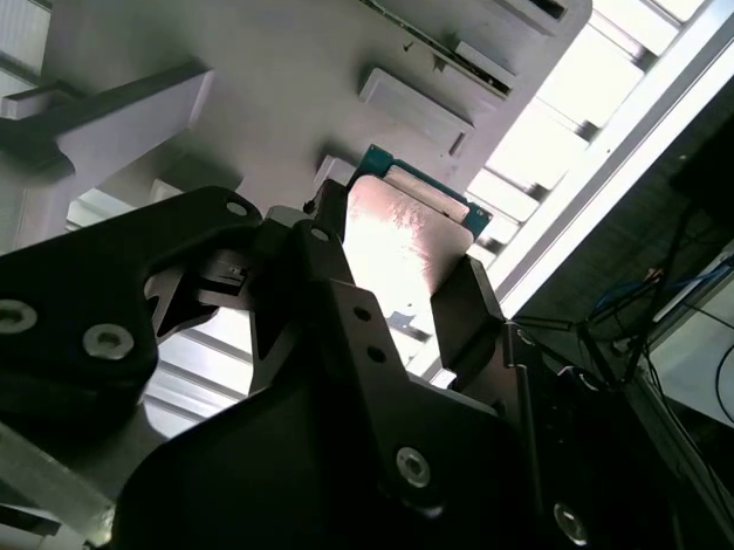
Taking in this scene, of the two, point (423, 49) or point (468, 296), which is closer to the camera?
point (468, 296)

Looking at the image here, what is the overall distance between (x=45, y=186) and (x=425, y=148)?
0.173 metres

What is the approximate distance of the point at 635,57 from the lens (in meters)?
0.220

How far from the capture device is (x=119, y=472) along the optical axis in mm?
62

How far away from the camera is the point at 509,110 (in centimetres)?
22.8

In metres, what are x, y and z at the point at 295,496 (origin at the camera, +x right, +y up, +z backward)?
(-0.010, -0.030, -0.062)

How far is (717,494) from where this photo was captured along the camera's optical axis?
37.19 inches

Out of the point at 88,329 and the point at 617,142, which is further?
the point at 617,142

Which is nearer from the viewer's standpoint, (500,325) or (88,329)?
(88,329)

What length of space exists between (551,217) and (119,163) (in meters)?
0.220

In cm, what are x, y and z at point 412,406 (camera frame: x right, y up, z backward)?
(0.7, -2.1, -7.6)

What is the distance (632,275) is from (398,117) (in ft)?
4.101

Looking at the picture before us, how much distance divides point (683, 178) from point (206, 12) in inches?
47.95

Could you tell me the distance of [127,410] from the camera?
66mm

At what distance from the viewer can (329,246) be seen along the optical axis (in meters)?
0.112

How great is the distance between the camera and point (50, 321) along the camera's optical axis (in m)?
0.065

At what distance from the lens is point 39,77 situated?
0.235m
